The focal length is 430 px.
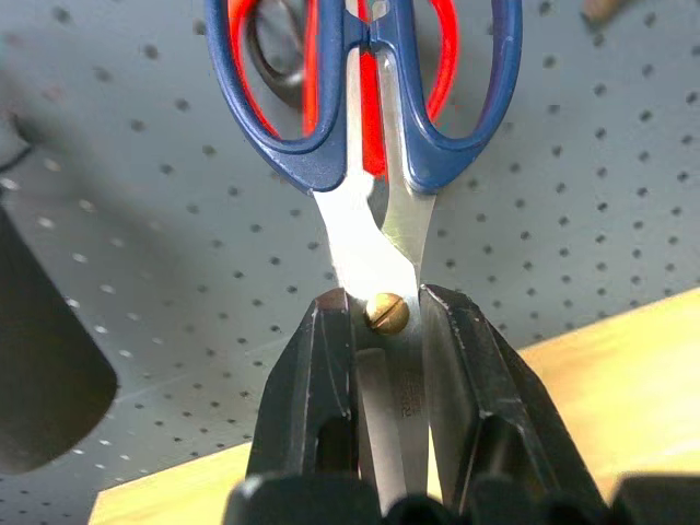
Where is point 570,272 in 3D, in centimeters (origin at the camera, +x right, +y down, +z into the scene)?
(14.7, 0.6, 28.6)

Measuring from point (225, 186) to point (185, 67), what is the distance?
0.193 feet

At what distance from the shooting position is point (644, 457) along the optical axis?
239 millimetres

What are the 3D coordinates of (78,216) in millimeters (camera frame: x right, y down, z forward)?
(-142, -25, 223)

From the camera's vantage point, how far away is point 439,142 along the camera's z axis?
0.320ft

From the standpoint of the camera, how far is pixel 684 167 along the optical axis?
9.90 inches

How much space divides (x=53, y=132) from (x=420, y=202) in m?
0.19

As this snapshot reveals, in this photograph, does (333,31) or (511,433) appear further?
(333,31)

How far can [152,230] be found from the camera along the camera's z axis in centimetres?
23.1

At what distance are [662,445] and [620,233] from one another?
0.13 m

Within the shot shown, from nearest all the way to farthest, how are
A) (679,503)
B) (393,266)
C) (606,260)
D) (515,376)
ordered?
(679,503)
(515,376)
(393,266)
(606,260)

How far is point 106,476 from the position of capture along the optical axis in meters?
0.36

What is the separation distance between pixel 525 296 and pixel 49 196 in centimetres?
28.9

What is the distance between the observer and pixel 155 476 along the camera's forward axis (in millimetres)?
354

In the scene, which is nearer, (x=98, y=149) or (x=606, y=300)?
(x=98, y=149)

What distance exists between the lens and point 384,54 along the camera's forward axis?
0.10 meters

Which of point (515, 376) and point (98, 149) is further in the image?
point (98, 149)

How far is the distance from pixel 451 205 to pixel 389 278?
0.540 ft

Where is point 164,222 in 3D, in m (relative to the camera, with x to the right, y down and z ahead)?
(-0.099, -0.022, 0.229)

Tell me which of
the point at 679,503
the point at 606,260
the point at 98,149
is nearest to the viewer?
the point at 679,503

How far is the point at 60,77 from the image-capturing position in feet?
0.61

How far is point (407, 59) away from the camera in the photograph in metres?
0.10

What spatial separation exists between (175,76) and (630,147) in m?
0.24
